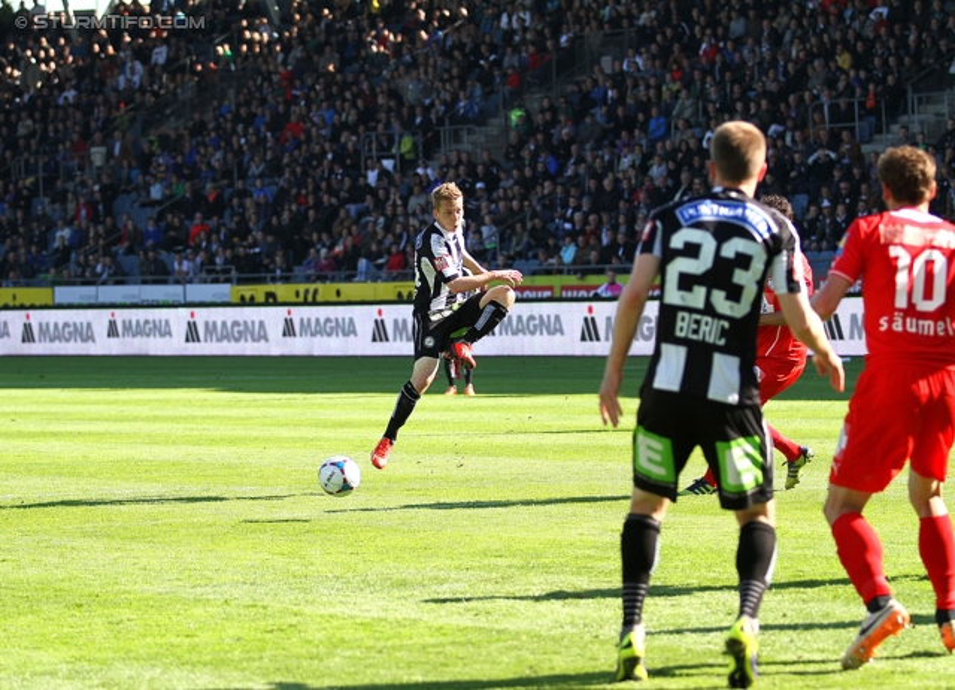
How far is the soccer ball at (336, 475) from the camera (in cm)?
2303.1
